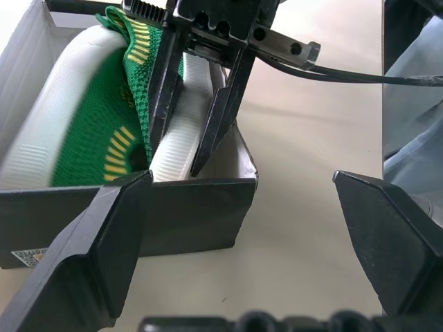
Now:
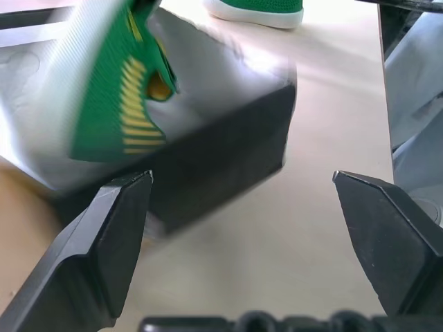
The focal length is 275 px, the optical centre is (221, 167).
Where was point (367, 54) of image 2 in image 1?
[369, 52]
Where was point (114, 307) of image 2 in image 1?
on the gripper
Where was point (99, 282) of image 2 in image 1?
on the gripper
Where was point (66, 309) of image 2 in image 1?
on the gripper
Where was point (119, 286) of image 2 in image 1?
on the gripper
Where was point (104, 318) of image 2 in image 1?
on the gripper
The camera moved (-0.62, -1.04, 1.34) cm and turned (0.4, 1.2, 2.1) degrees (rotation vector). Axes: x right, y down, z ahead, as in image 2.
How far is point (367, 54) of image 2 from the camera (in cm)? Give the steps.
In image 1: (369, 52)
Lens distortion: small
Corrected for the turn = (369, 52) rotated by (-0.4, -1.2, -2.1) degrees = (357, 50)
Disparity in x = 357 − 367 = -10 px
Pixels from centre = 357 − 221 = 136 px
Depth = (focal length × move right − pixels from centre × move ahead) / disparity = (275 × (-0.62) − 136 × 1.34) / (-10) = (-170.5 − 182.24) / (-10) = -352.74 / (-10) = 35.3 cm
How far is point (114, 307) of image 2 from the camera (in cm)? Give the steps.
In image 1: it moves with the camera, so can't triangulate
Depth ≈ 7.0 cm
